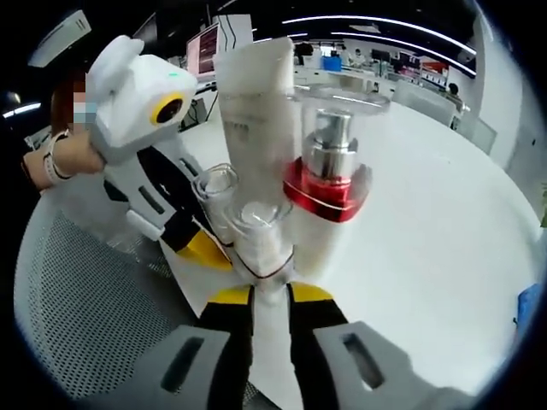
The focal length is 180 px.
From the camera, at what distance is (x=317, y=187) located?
7.2 cm

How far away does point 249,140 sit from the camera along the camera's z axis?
3.60 inches

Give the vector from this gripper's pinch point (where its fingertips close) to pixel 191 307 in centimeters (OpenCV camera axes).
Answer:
(-9.5, 5.2, 2.5)

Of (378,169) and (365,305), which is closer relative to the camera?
(365,305)

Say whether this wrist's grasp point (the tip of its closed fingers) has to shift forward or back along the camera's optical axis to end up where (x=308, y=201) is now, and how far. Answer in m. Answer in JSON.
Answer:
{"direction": "back", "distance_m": 0.051}

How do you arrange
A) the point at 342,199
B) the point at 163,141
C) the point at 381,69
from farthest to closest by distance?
the point at 381,69
the point at 163,141
the point at 342,199

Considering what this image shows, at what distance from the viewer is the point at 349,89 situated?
2.314 m

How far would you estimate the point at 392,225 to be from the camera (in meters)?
0.199

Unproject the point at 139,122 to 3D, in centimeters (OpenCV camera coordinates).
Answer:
(-8.0, -5.0, 7.9)

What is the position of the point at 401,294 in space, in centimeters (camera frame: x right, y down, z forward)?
(13.7, 9.5, 13.7)

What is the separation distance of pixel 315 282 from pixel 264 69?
0.582 feet

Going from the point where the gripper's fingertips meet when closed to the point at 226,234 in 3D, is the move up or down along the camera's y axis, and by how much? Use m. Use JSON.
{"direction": "up", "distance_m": 0.038}

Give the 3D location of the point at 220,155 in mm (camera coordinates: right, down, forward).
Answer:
(-110, -105, 362)

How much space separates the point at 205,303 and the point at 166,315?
0.176 feet

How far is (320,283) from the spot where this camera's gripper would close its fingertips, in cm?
5.7

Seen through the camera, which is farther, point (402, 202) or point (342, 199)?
point (402, 202)

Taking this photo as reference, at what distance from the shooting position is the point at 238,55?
0.212 feet

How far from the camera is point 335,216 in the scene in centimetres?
7.1

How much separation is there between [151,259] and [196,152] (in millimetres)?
274

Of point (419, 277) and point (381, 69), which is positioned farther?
point (381, 69)

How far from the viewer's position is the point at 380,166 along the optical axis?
290 millimetres

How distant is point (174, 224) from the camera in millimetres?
117

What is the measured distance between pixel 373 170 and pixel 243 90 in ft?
0.938

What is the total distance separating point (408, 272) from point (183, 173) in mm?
256

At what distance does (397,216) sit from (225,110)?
24.4 centimetres

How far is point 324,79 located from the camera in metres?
2.045

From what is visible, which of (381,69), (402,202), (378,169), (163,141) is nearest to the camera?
(163,141)
